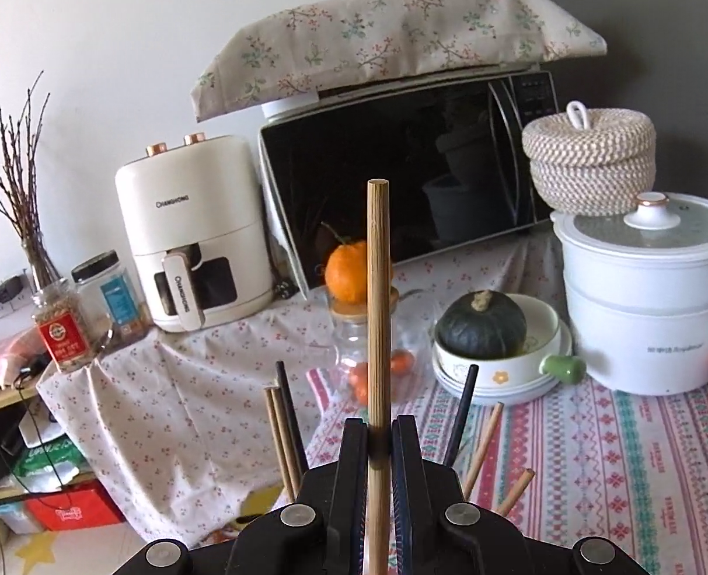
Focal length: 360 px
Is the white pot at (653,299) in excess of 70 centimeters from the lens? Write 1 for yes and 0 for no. 0
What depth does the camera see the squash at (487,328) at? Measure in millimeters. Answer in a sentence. Measured from the camera, the squash at (487,328) is 459 millimeters away.
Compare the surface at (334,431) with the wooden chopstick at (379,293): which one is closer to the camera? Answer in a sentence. From the camera's viewpoint, the closer of the surface at (334,431) and the wooden chopstick at (379,293) is the wooden chopstick at (379,293).
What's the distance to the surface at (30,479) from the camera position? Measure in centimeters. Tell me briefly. The depth of the surface at (30,479) is 67.8 centimeters.
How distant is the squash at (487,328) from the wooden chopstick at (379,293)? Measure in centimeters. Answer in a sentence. The wooden chopstick at (379,293) and the squash at (487,328) are 35.7 centimeters apart.
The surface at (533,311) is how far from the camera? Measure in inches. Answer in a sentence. The surface at (533,311) lies at roughly 19.8 inches from the camera.
